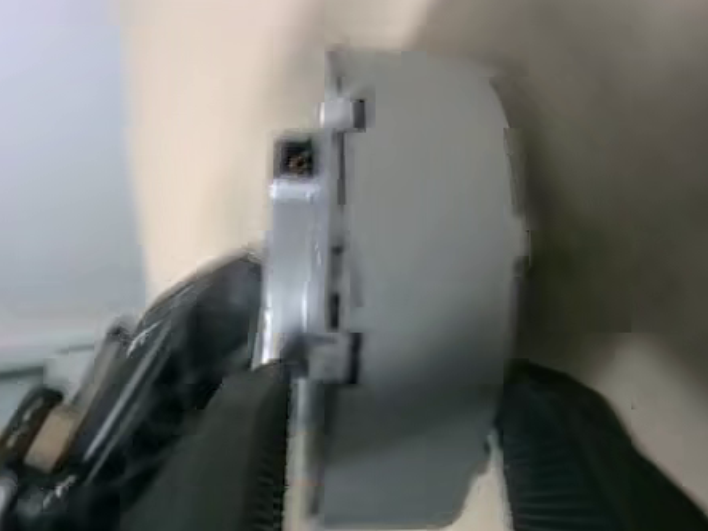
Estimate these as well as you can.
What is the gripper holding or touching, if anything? A grey object with a curved edge and metallic side.
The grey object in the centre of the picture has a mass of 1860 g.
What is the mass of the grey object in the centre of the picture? The grey object has a mass of 1860 g.
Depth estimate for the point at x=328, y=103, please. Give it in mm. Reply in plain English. Depth: 91 millimetres.
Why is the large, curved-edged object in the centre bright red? It is not red; it is grey.
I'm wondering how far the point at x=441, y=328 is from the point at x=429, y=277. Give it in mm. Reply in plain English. Around 7 millimetres, point to point.
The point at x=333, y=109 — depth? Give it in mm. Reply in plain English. Maybe 89 millimetres.
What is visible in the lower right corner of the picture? A black, ridged gripper finger.
